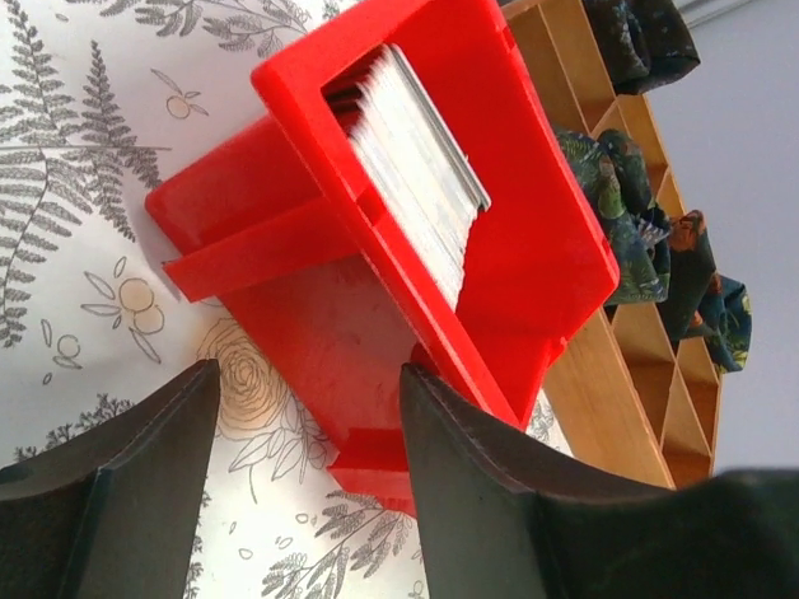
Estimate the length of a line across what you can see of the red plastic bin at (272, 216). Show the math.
True span ≈ 12.7 cm
Opposite edges: (264, 351), (544, 120)
Span in pixels = √((544 − 264)² + (351 − 120)²) = 363 px
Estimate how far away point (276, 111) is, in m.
0.106
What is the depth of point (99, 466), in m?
0.076
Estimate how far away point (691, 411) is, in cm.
37.8
